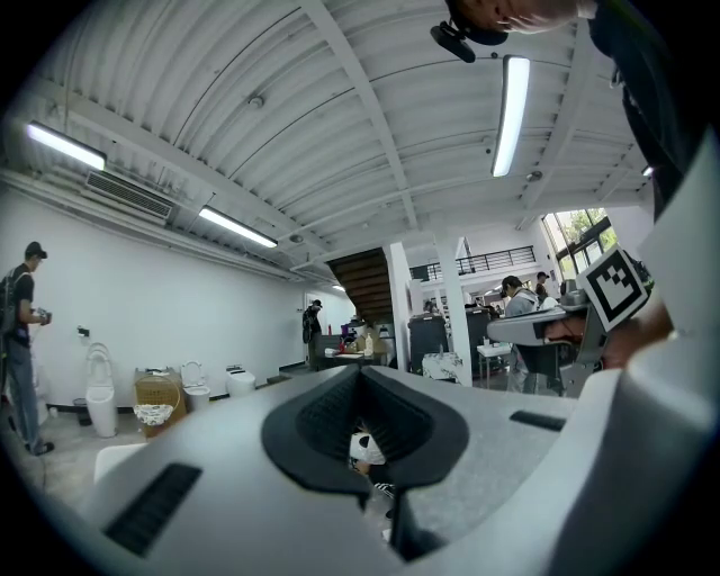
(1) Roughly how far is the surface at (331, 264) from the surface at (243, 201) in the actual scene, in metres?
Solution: Roughly 2.181 m.
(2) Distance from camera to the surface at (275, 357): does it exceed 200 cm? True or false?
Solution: True.
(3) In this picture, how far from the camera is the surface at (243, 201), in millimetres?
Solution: Roughly 1544 mm.
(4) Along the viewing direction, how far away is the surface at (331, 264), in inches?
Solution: Roughly 140.1 in.
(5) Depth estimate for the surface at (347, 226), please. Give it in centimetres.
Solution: Roughly 261.0 cm.
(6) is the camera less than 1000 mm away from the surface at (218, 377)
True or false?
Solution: False.
